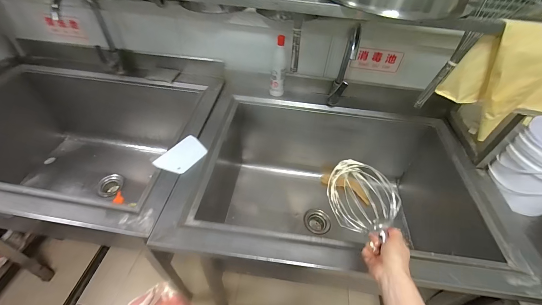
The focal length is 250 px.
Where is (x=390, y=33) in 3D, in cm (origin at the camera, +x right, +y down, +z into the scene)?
(40.9, -40.7, 86.9)

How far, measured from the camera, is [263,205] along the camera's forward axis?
49.30 inches

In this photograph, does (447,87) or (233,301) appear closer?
(447,87)

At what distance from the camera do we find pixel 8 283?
124.2 cm

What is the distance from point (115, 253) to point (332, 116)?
1398 millimetres

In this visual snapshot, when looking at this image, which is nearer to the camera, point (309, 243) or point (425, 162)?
point (309, 243)

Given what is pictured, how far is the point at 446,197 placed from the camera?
92.6cm

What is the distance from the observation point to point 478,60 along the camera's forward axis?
625 mm

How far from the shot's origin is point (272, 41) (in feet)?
3.20

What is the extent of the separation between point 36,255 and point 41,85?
87.1cm

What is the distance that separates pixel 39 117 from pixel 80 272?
81.2 cm

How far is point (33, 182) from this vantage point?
3.745ft

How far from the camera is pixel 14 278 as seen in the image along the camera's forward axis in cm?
125.3

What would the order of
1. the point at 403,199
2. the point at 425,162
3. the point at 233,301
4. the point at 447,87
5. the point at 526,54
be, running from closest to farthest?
the point at 526,54
the point at 447,87
the point at 425,162
the point at 403,199
the point at 233,301

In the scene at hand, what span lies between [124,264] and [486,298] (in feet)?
5.17

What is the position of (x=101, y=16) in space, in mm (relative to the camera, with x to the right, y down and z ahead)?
(-654, -524, 980)

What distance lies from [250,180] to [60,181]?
871 mm

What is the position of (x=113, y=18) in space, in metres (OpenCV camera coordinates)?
(-0.615, -0.523, 0.992)

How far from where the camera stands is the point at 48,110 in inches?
47.79

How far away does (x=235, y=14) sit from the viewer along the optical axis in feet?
3.05

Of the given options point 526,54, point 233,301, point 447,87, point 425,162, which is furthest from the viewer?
point 233,301

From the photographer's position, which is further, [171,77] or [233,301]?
[233,301]

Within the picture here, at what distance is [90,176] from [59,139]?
0.30 meters
